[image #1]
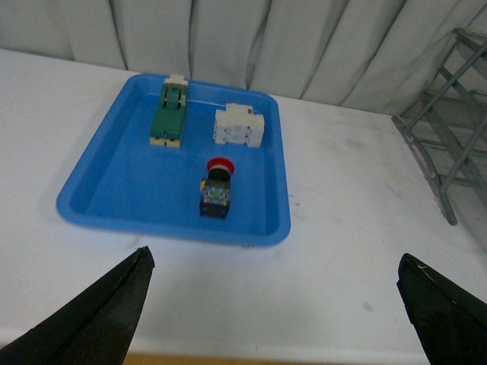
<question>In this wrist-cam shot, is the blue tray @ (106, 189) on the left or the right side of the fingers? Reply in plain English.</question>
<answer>That's left.</answer>
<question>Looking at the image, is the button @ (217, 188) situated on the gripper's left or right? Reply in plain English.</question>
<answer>left</answer>
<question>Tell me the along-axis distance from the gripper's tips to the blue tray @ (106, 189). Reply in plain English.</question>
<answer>25.2 centimetres along the approach axis.</answer>
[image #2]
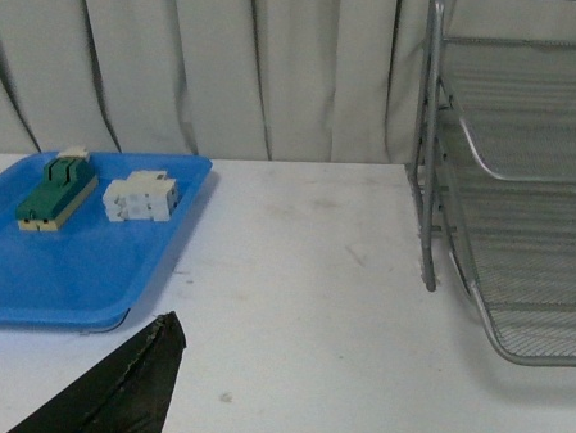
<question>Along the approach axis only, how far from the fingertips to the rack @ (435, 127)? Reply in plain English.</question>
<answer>The rack @ (435, 127): 40.8 centimetres.</answer>
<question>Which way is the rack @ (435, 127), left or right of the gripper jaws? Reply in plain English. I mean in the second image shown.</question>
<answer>From what I can see, right.</answer>
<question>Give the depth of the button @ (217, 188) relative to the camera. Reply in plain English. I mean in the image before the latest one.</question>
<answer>Close to 37.4 centimetres.</answer>
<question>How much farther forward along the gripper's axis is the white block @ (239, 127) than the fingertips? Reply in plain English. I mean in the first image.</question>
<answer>36.8 centimetres.</answer>
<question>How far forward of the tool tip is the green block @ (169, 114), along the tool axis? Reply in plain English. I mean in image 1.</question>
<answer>37.5 centimetres along the approach axis.</answer>
